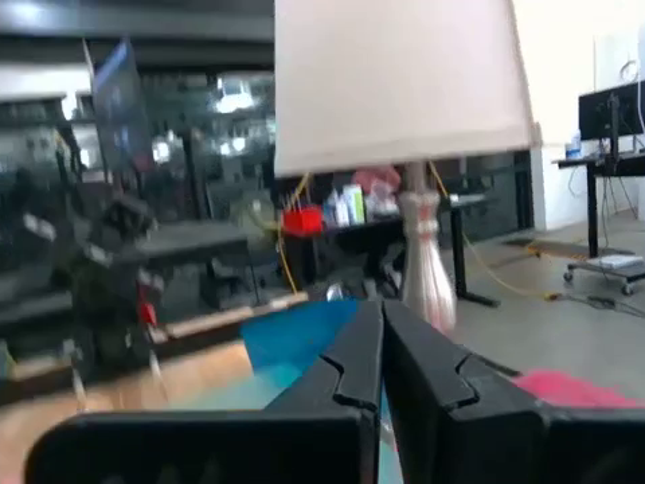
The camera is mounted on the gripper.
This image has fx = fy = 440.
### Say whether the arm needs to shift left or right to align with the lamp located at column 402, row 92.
Right

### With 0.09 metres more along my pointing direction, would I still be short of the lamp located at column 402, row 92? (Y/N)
Y

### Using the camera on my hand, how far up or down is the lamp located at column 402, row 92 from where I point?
Up by 0.048 metres

